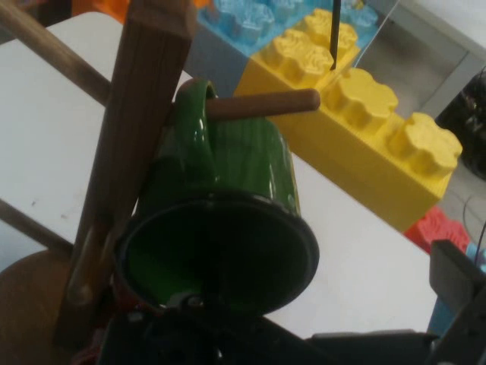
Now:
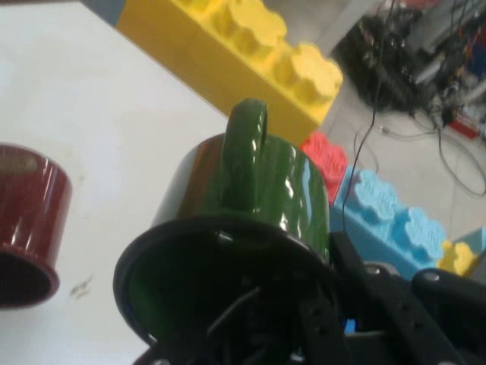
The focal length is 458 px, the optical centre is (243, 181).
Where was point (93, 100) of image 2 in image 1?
hidden
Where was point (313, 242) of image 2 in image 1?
moved
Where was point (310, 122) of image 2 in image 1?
[430, 197]
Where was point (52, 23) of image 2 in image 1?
hidden
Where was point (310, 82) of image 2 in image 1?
[427, 153]
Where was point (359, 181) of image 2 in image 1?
[484, 262]
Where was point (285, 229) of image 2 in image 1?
moved
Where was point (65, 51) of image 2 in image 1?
hidden
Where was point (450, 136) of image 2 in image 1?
out of view
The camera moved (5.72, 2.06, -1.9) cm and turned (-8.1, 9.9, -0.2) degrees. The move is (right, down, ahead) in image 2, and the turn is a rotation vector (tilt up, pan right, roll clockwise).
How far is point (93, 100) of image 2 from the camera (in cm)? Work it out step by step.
In image 1: hidden, so can't triangulate
Estimated depth ≈ 54.4 cm
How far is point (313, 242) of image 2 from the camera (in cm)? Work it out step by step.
In image 1: it moved, so can't triangulate
Estimated depth ≈ 14.4 cm
